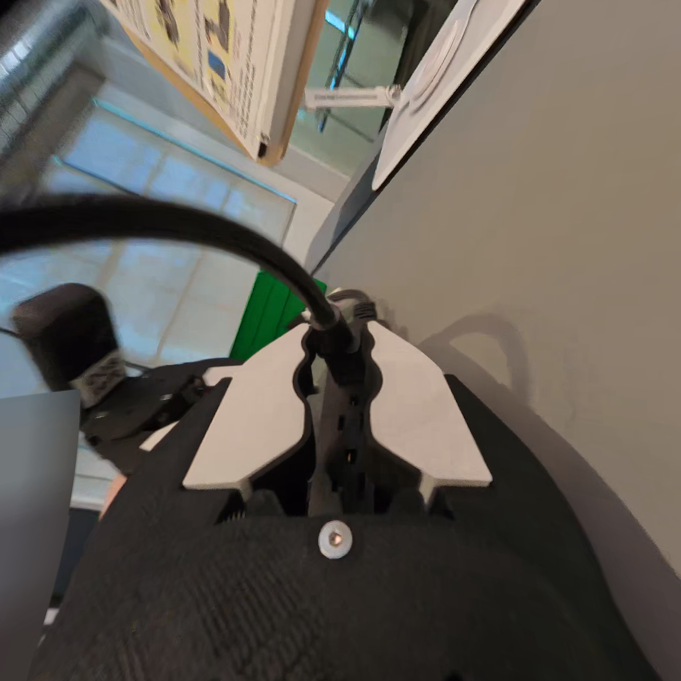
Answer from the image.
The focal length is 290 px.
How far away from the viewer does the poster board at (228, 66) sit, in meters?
About 0.285 m
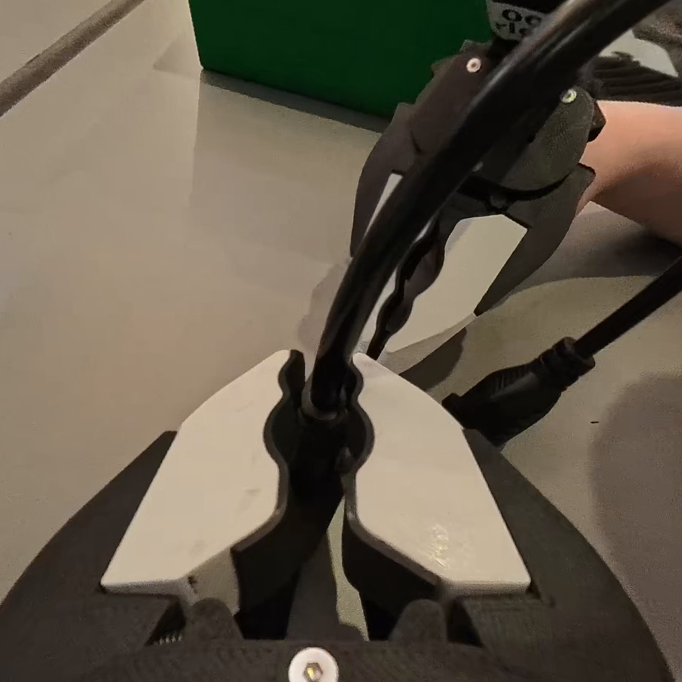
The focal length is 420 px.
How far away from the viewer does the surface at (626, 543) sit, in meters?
About 0.195 m
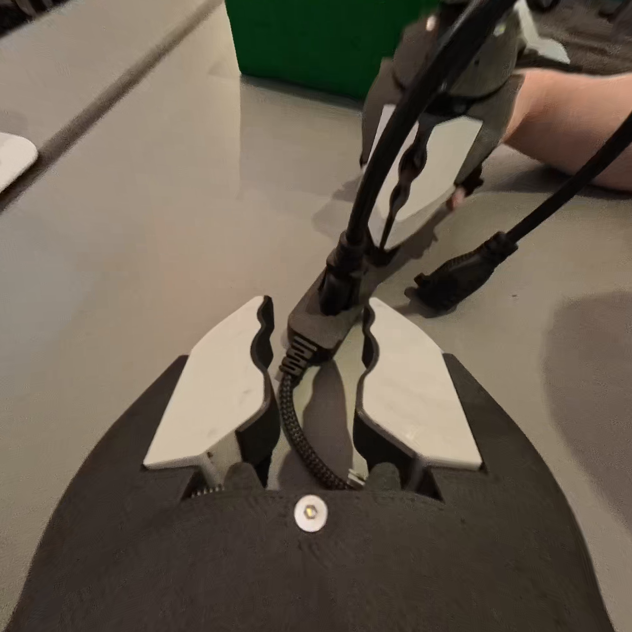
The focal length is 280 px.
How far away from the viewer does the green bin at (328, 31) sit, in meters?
About 0.298 m
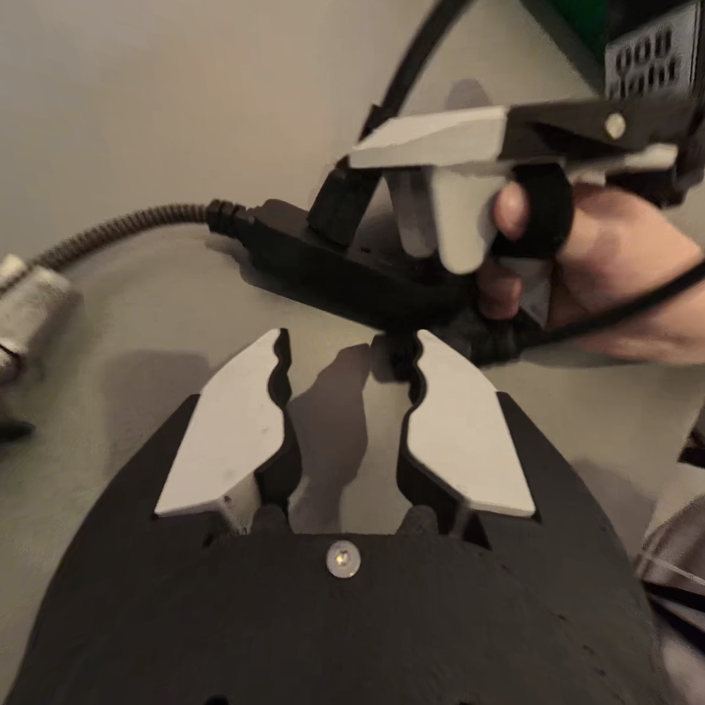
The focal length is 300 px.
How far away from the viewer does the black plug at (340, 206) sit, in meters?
About 0.130 m
